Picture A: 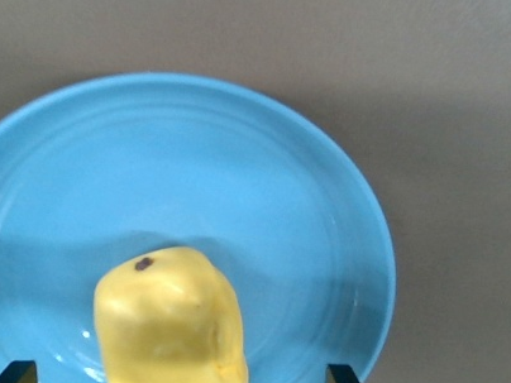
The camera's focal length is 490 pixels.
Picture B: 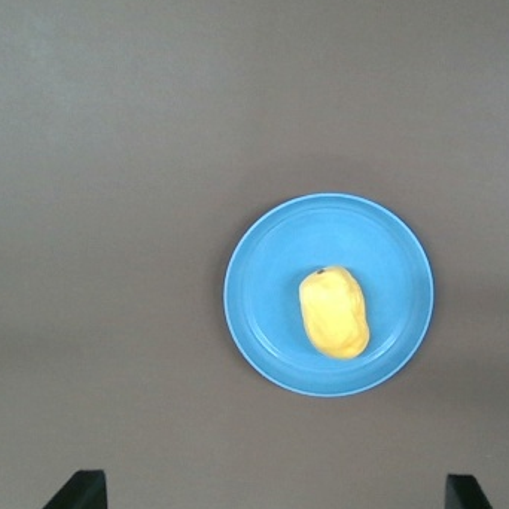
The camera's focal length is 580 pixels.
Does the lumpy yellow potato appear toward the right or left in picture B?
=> right
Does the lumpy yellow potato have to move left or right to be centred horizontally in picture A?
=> right
